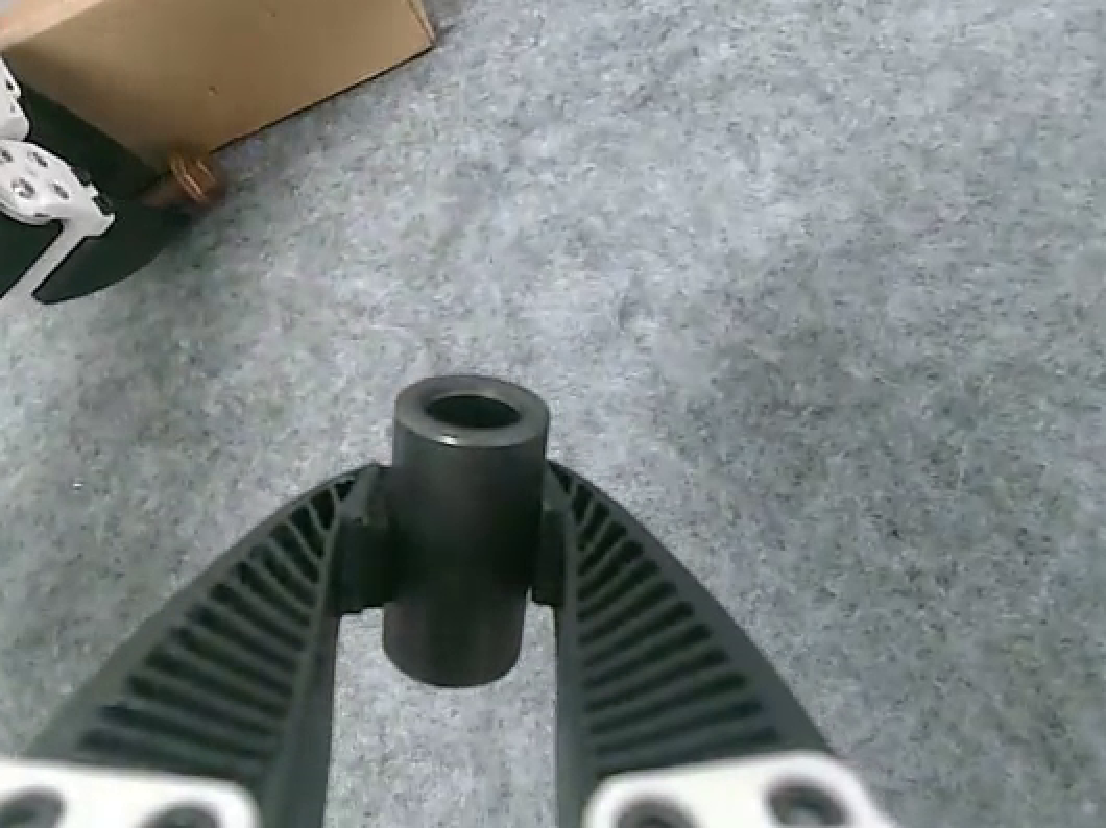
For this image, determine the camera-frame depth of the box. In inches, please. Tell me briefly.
It's about 10.5 in away.
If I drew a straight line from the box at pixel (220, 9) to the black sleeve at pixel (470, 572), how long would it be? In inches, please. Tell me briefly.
I'd say 8.1 in.
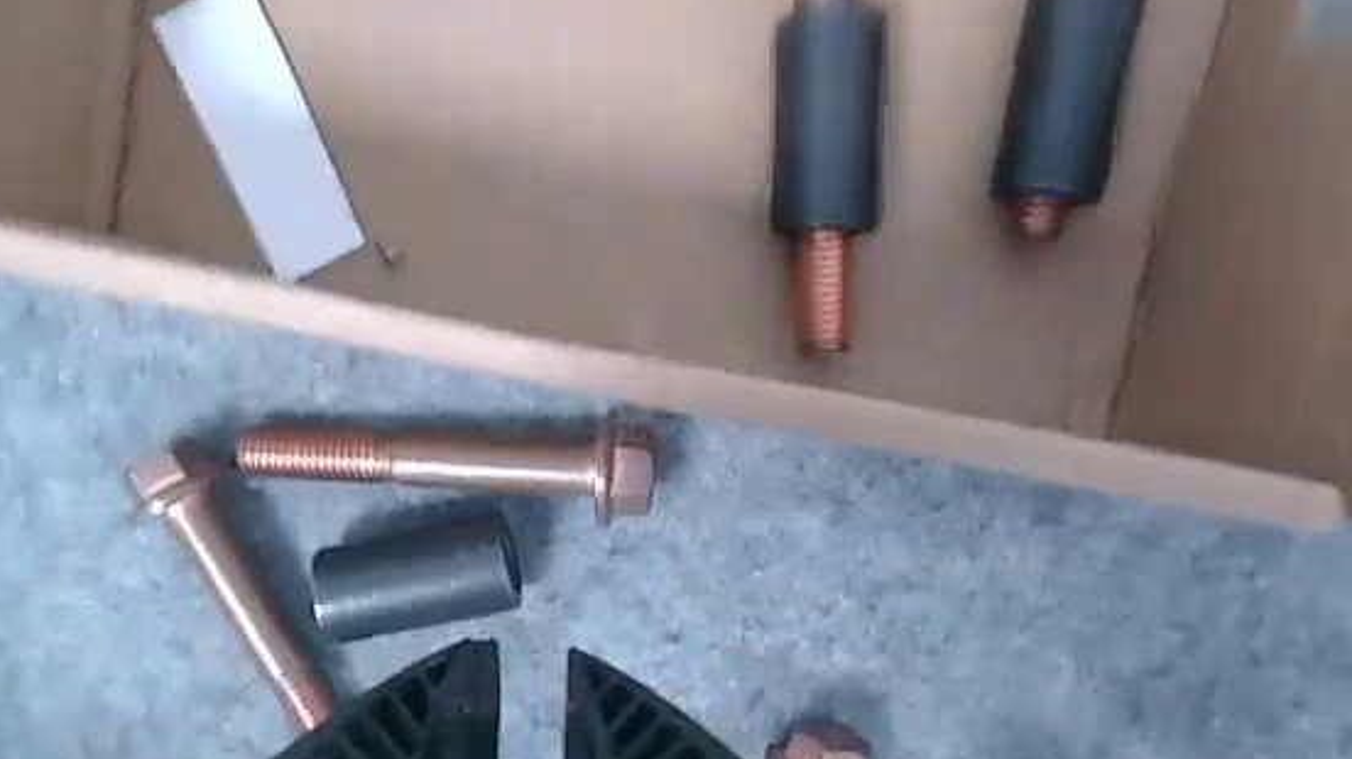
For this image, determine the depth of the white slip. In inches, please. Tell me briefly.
It's about 7.6 in away.
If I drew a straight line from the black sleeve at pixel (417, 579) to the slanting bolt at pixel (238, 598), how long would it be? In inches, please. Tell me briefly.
I'd say 1.3 in.
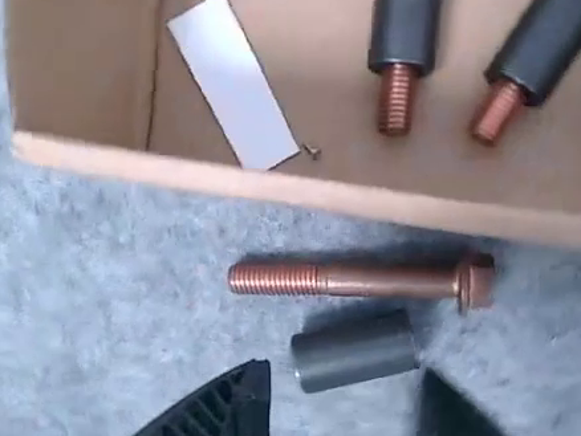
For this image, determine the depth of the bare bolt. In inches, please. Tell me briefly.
It's about 6.6 in away.
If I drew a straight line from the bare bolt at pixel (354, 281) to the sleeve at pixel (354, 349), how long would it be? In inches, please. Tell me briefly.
I'd say 0.7 in.
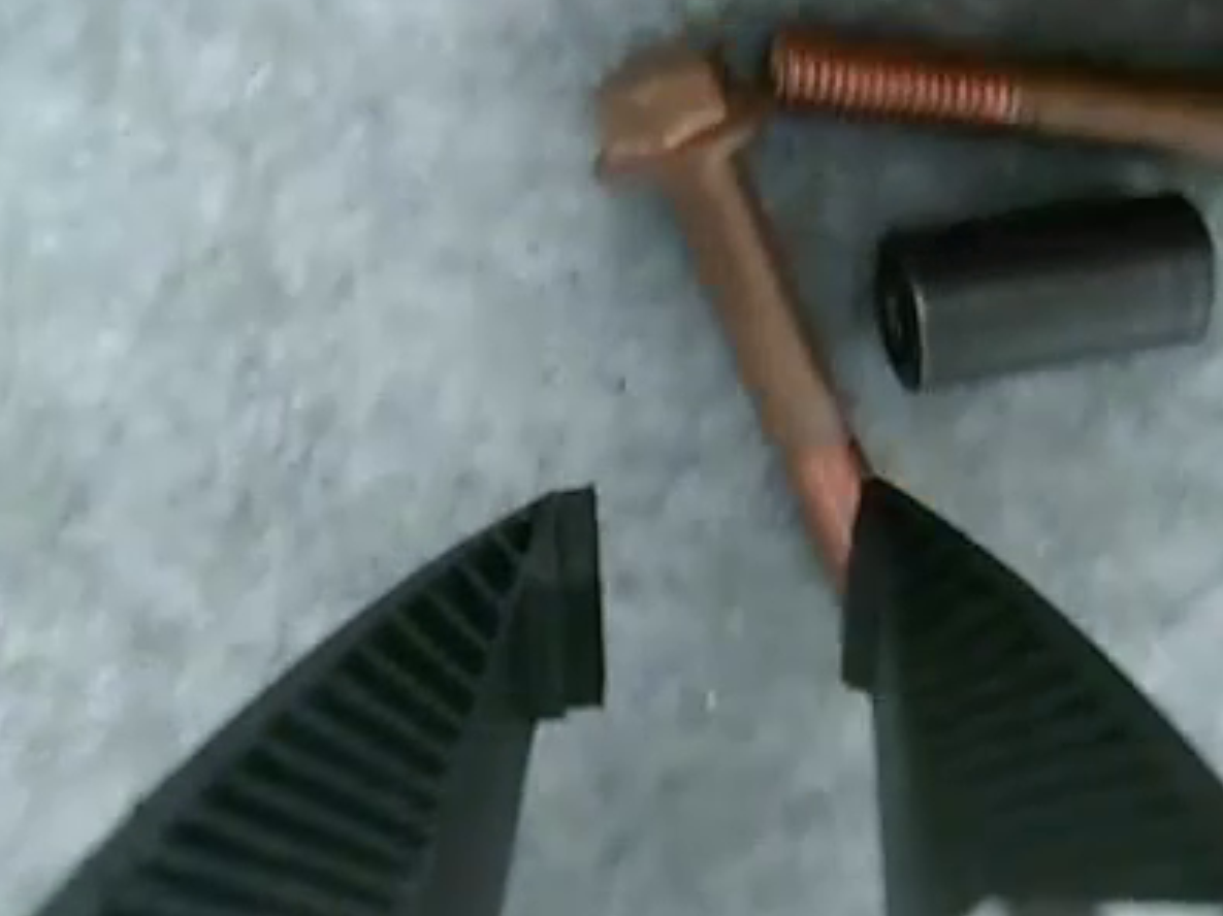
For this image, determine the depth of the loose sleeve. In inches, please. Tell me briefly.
It's about 5.9 in away.
